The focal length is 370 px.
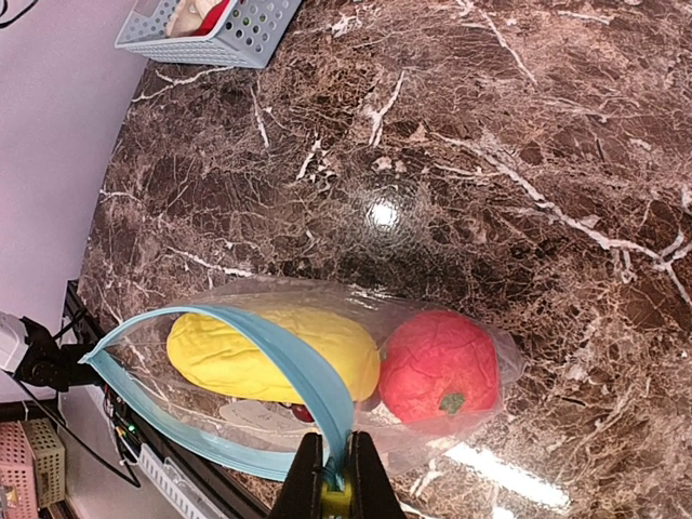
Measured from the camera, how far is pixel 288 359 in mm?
92

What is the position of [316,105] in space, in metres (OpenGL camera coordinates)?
(-0.018, 0.139, -0.314)

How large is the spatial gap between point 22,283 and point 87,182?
8.75 inches

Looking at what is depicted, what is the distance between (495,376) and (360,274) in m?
0.141

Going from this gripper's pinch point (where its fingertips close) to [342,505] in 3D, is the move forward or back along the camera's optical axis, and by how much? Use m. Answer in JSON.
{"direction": "back", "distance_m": 0.021}

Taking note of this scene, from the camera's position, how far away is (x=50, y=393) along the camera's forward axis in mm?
593

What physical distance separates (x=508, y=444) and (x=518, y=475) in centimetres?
2.5

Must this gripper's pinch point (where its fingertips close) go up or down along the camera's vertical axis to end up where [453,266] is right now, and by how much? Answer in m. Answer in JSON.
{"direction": "up", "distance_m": 0.048}

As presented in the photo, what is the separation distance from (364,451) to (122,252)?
496 millimetres

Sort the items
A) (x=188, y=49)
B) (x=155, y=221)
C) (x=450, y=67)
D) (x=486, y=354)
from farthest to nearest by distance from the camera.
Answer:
(x=155, y=221)
(x=188, y=49)
(x=450, y=67)
(x=486, y=354)

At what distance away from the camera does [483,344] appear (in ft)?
0.527

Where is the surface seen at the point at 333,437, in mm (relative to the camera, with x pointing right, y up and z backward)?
(-1, -42, -82)

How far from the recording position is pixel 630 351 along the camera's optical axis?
17.5cm

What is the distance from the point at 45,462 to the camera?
0.531 metres

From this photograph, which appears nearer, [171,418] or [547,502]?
[171,418]

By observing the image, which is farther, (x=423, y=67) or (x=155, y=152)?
(x=155, y=152)

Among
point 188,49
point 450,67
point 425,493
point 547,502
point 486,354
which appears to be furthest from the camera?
point 188,49

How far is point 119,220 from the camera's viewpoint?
1.571ft

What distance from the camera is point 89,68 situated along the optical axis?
0.469 m

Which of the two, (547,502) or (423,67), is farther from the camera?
(423,67)

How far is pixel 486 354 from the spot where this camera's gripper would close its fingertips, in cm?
9.4

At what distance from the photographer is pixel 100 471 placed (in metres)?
0.487

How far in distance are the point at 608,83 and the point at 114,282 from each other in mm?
606

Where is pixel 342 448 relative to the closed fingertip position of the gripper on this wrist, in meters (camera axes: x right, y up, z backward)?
(0.001, 0.006, 0.011)

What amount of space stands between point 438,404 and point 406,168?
176mm

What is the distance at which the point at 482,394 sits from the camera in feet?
0.489

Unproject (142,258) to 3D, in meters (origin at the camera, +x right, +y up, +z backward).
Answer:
(-0.250, 0.002, -0.434)
